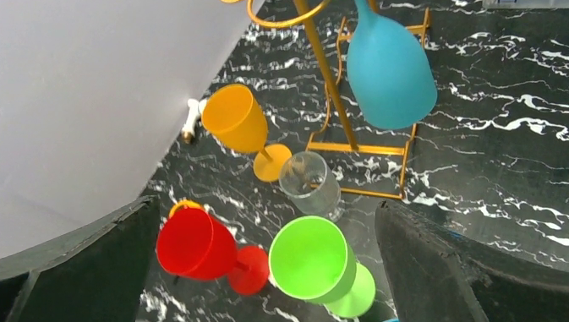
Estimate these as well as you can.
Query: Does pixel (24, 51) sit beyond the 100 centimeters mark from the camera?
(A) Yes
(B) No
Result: B
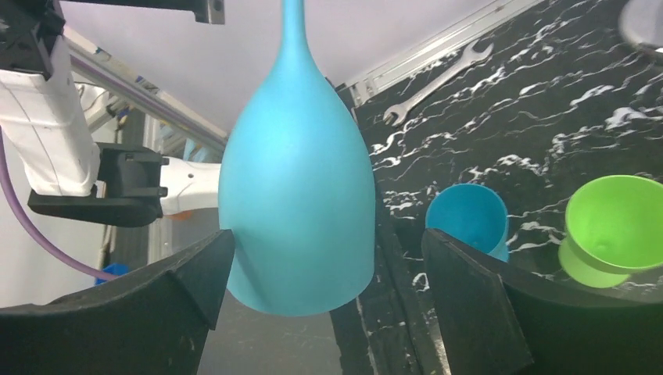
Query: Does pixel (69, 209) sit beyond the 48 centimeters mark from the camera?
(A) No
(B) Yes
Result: A
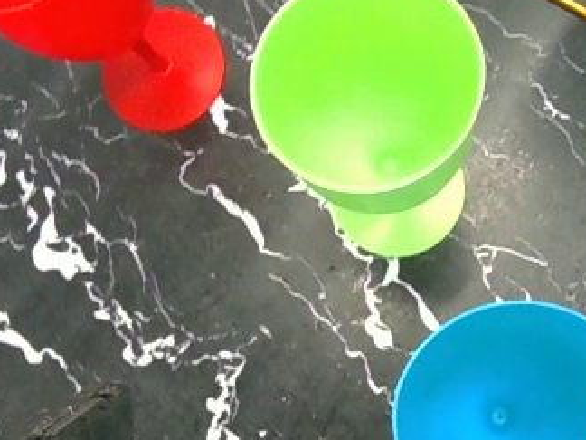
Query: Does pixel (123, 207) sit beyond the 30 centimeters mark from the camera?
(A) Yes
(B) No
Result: A
